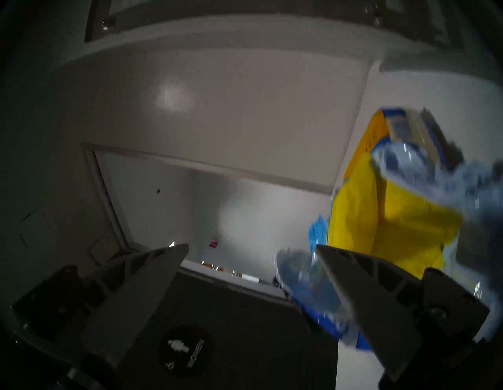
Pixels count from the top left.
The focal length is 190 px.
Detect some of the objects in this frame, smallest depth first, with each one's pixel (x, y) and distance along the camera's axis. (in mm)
yellow cloth: [371, 215]; 140 mm
clear plastic bag: [311, 285]; 192 mm
blue plastic package: [318, 233]; 214 mm
round black restroom sign: [184, 350]; 897 mm

